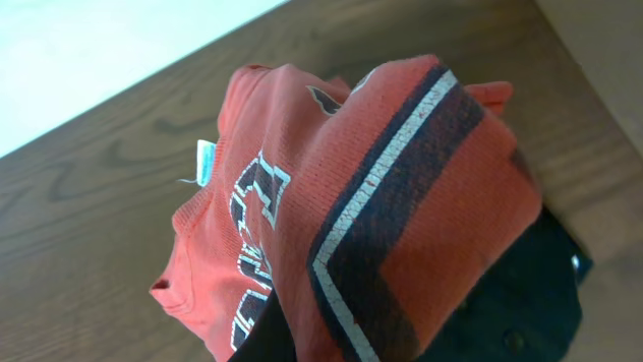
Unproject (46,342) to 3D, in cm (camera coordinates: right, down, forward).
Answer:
(-30.3, 17.8, 35.8)

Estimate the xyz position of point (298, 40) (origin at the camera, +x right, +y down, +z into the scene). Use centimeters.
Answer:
(-2.4, -14.7, 34.2)

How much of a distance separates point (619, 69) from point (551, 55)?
4.5cm

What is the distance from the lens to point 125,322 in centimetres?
33.2

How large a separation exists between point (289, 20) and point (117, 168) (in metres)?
0.259

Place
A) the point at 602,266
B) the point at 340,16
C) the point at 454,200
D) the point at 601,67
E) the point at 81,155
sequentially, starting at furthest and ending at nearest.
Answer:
the point at 81,155 → the point at 340,16 → the point at 601,67 → the point at 602,266 → the point at 454,200

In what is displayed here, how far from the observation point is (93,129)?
40.7 cm

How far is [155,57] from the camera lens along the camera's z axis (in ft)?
1.229

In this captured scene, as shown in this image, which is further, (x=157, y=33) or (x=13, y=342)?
(x=13, y=342)

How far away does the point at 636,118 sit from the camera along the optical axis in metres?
0.237

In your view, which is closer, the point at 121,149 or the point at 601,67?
the point at 601,67

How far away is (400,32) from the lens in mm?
309

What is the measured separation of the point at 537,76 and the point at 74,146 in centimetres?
51.0

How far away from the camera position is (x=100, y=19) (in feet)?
1.028

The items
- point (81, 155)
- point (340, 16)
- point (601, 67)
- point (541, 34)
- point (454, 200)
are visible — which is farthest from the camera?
point (81, 155)

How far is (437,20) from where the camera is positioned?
0.300 metres

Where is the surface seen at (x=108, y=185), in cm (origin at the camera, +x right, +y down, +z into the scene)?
(-24.9, 0.5, 38.0)

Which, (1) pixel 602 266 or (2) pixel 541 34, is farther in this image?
(2) pixel 541 34

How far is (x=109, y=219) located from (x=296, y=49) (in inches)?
11.06

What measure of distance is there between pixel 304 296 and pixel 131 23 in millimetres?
369

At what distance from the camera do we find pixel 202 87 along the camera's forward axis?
36.7cm

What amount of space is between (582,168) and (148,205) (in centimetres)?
39.8

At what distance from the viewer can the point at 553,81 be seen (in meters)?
0.260
